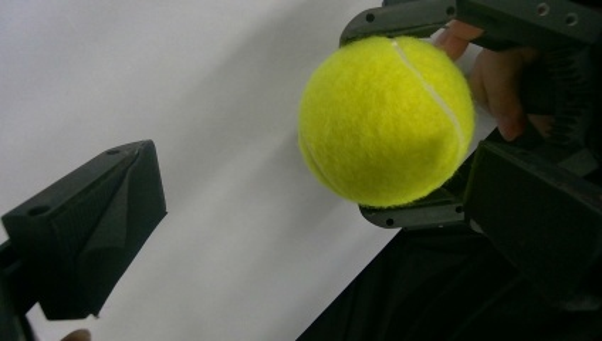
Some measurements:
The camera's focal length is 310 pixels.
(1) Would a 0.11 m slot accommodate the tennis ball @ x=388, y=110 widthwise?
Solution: Yes
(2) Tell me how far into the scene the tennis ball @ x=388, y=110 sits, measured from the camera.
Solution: 10.2 cm
